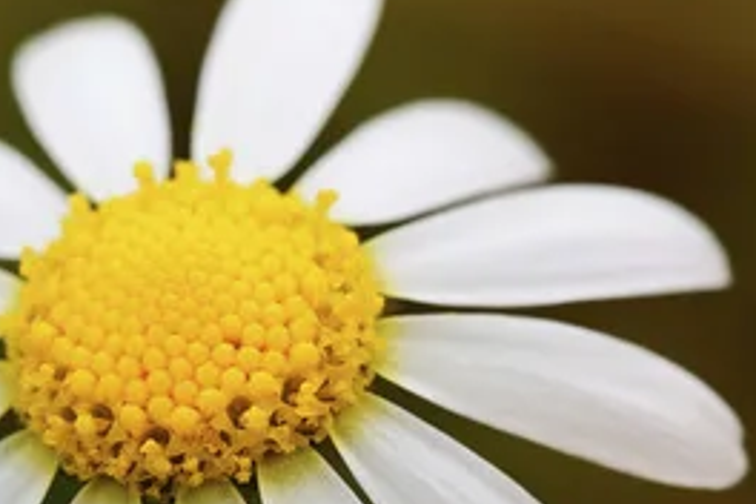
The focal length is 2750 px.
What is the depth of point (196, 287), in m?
0.076
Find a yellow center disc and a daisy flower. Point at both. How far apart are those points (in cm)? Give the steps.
Yellow center disc: at (190, 330), depth: about 7.6 cm
Daisy flower: at (213, 413), depth: about 7.4 cm
Offset in the image plane: about 0.2 cm
Depth offset = 7.6 - 7.4 = 0.2 cm
Straight-line distance = sqrt(offset in the image plane^2 + depth offset^2) = sqrt(0.2^2 + 0.2^2) = 0.3 cm
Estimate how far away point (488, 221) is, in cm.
8.0
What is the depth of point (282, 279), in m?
0.076
